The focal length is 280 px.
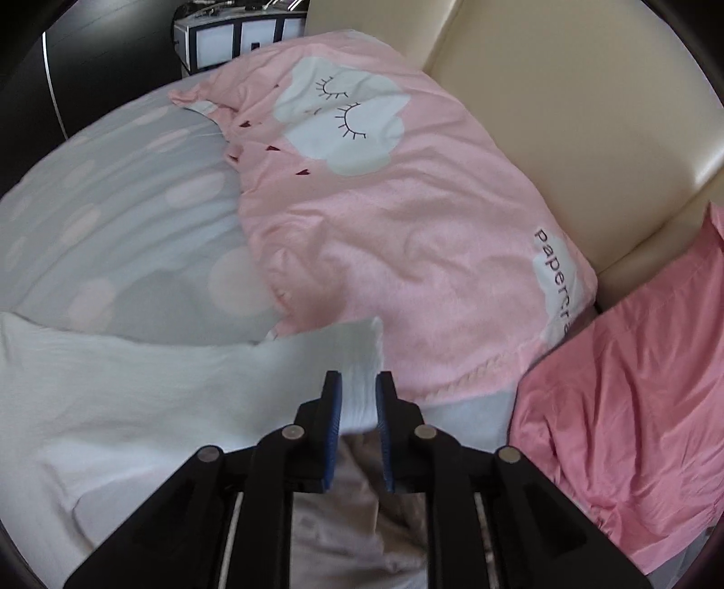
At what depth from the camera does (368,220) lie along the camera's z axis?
24.3 centimetres

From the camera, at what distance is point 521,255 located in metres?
0.27

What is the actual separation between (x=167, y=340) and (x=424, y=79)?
1.597 ft

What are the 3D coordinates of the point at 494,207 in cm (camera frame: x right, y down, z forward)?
(15.4, -11.3, 27.8)

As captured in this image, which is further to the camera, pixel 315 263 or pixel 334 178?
pixel 334 178

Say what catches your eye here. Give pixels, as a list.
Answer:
- white cuff (359, 362)

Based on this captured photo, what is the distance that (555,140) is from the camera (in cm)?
28.0

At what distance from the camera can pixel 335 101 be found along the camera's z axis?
0.952ft

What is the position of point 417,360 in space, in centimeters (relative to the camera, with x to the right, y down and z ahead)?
(4.8, 4.4, 22.2)

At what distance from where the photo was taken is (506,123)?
32.8 cm

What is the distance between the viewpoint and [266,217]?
0.807ft

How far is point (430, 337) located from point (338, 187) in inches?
6.55

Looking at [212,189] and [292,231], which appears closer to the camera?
[292,231]

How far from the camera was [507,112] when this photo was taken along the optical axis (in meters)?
0.31

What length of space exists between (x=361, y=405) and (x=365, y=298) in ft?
0.30

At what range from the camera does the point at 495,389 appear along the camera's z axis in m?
0.25

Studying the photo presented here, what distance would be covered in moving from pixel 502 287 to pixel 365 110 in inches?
10.65
